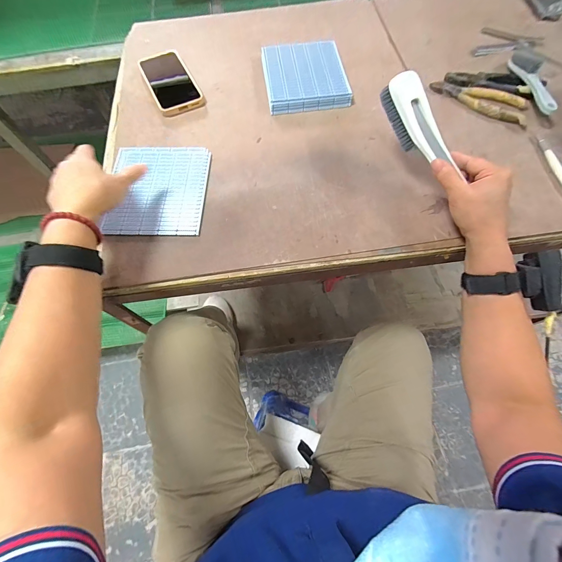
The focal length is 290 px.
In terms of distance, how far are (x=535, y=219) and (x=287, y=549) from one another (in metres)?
0.495

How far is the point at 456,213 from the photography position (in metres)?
0.362

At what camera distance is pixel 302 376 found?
105.1 centimetres

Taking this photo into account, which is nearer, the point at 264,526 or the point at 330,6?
the point at 264,526

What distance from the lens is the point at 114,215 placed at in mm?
411

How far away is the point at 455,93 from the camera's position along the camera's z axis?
1.644 feet

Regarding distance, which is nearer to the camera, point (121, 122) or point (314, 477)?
point (314, 477)

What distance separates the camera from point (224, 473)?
0.394 meters

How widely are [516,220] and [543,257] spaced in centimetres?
10.7

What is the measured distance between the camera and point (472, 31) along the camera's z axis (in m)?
0.594

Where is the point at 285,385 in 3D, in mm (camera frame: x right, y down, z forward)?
(16, 377, 1043)

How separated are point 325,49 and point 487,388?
2.042 feet

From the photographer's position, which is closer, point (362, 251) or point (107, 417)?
point (362, 251)

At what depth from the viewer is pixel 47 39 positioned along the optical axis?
29.93 inches

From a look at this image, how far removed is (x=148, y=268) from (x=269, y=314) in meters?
0.548

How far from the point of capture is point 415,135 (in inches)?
14.71

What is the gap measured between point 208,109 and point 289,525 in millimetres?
595

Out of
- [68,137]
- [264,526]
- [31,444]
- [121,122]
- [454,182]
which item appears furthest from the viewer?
[68,137]

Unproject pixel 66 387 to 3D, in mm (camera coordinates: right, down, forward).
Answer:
(-190, 95, 256)

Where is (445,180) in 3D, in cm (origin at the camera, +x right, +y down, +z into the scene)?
(20.5, -12.5, 35.9)

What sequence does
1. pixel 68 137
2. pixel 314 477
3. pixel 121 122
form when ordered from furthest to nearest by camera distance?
1. pixel 68 137
2. pixel 121 122
3. pixel 314 477

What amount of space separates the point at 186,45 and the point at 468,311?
2.360 ft

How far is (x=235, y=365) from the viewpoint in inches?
18.42
